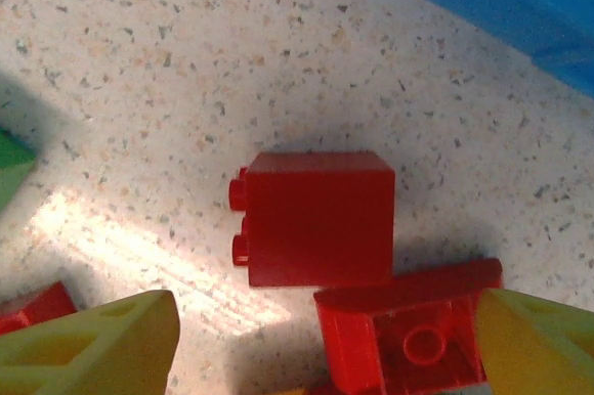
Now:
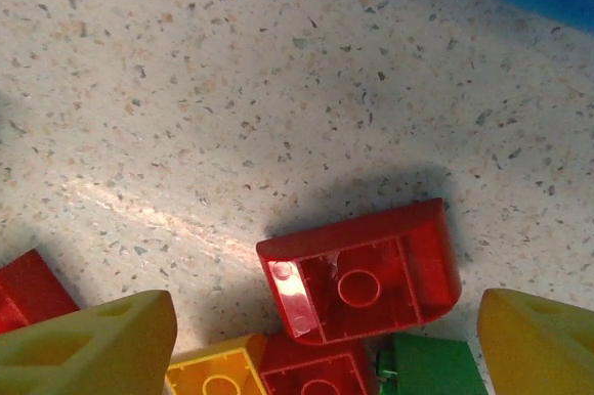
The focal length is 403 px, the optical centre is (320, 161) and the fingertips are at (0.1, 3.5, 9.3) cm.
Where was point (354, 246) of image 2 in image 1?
[424, 304]
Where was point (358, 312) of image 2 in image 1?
[419, 369]
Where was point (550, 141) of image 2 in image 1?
out of view
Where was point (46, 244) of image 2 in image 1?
[75, 276]
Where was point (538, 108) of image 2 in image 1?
[589, 188]
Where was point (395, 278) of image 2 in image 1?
[459, 337]
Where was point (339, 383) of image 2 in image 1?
out of view
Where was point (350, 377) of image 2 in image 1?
out of view
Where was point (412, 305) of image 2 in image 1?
[474, 365]
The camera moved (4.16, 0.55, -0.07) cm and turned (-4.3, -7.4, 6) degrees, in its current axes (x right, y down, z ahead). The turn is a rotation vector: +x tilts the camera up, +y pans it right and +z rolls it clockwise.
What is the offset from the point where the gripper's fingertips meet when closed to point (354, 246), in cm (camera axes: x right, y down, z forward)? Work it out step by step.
Same point in image 1: (424, 304)
Lens distortion: small
Without the rotation = (424, 304) rotated by (4.3, 7.4, -6) degrees = (492, 262)
Disparity in x = 492 - 354 = 138 px
Pixels from centre = 492 - 320 = 172 px
Depth = (focal length * move right - pixels from centre * move ahead) / disparity = (403 * 4.16 - 172 * (-0.07)) / 138 = (1676.48 - (-12.04)) / 138 = 1688.52 / 138 = 12.2 cm
Right of the camera = (x - centre x) * depth / focal length = (354 - 320) * 12.2 / 403 = 1.0 cm
Down from the camera = (y - centre y) * depth / focal length = (246 - 161) * 12.2 / 403 = 2.6 cm
Offset = (right, down, depth) - fingertips = (1.0, 2.6, 12.2) - (0.1, 3.5, 9.3) = (0.9, -0.9, 2.9) cm
If I closed now, would that point be between the fingertips? no
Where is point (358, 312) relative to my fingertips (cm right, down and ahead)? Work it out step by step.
Same point in image 1: (419, 369)
Lens distortion: small
Without the rotation = (419, 369) rotated by (4.3, 7.4, -6) degrees = (492, 326)
Disparity in x = 492 - 358 = 134 px
Pixels from centre = 492 - 320 = 172 px
Depth = (focal length * move right - pixels from centre * move ahead) / disparity = (403 * 4.16 - 172 * (-0.07)) / 134 = (1676.48 - (-12.04)) / 134 = 1688.52 / 134 = 12.6 cm
Right of the camera = (x - centre x) * depth / focal length = (358 - 320) * 12.6 / 403 = 1.2 cm
Down from the camera = (y - centre y) * depth / focal length = (312 - 161) * 12.6 / 403 = 4.7 cm
Offset = (right, down, depth) - fingertips = (1.2, 4.7, 12.6) - (0.1, 3.5, 9.3) = (1.1, 1.2, 3.3) cm
If I closed now, would that point be between the fingertips? no
